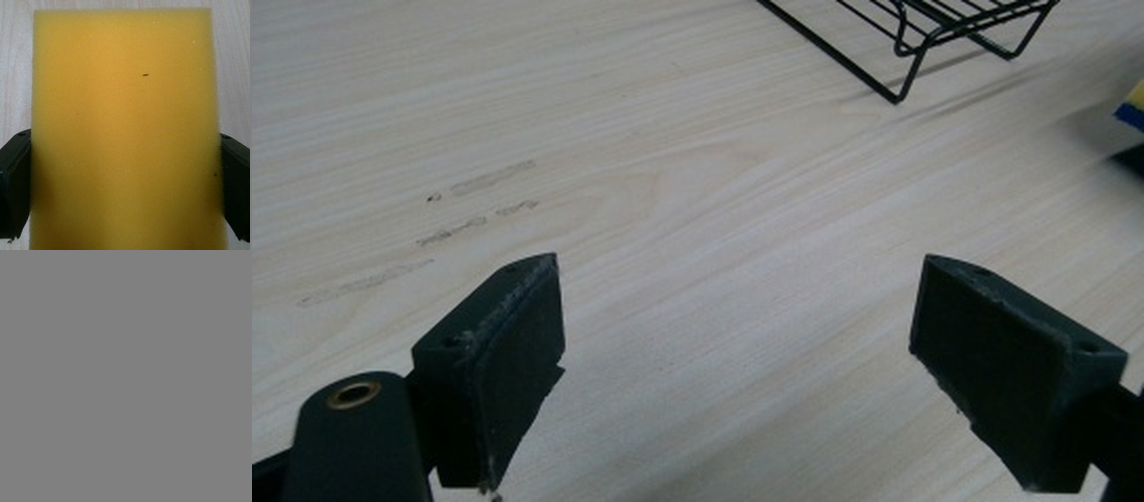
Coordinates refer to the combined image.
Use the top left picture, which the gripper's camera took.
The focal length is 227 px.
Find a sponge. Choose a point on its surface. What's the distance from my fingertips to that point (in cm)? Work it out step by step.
Where the fingertips would meet: at (115, 137), depth: about 11.2 cm
Sponge: at (125, 125), depth: about 8.0 cm
Forward = object depth - fingertip depth = 8.0 - 11.2 = -3.2 cm
Right of the fingertips: about 0.1 cm
Down from the fingertips: about -0.6 cm
Straight-line distance = sqrt(forward^2 + right^2 + down^2) = sqrt((-3.2)^2 + 0.1^2 + (-0.6)^2) = 3.3 cm
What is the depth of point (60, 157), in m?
0.08
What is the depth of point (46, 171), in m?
0.08
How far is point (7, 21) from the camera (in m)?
0.15
